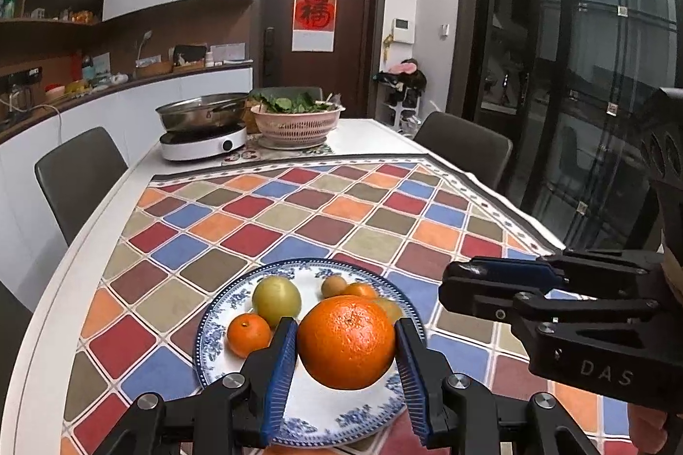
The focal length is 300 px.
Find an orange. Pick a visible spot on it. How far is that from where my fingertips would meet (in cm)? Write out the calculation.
Where the fingertips would meet: pixel (345, 328), depth ≈ 13.1 cm
Orange: pixel (344, 335), depth ≈ 10.5 cm
Forward = object depth − fingertip depth = 10.5 − 13.1 = -2.6 cm
Right of the fingertips ≈ 0.0 cm
Down from the fingertips ≈ -0.4 cm
Total distance = √(forward² + right² + down²) = √((-2.6)² + 0.0² + (-0.4)²) = 2.6 cm
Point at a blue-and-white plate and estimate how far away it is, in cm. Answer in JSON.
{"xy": [320, 416], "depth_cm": 20.6}
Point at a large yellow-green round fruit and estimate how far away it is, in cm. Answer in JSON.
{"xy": [275, 297], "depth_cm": 26.5}
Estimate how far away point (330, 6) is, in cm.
173.3
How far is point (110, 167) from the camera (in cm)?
67.3
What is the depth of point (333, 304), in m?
0.115
